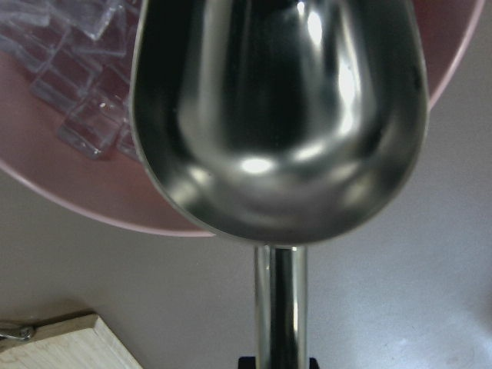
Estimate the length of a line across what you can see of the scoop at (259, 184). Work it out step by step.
Actual size ≈ 8.9 cm
Opposite edges: (155, 184), (401, 184)
Size in pixels = 401 − 155 = 246 px
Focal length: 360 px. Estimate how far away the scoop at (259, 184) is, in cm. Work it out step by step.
Distance = focal length × actual size ÷ size in pixels = 360 × 8.9 ÷ 246 = 13.0 cm
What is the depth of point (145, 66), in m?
0.121
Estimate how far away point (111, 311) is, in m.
0.333
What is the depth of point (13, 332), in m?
0.325
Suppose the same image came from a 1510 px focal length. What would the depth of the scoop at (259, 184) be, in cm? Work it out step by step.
Distance = focal length × actual size ÷ size in pixels = 1510 × 8.9 ÷ 246 = 54.6 cm
